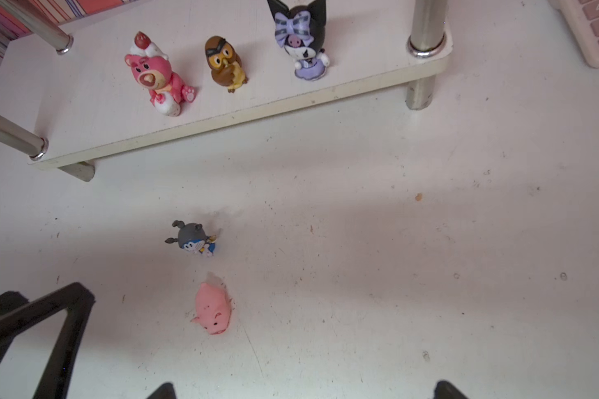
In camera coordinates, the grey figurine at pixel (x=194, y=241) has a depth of twelve inches.
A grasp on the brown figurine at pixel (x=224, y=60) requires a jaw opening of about one inch.
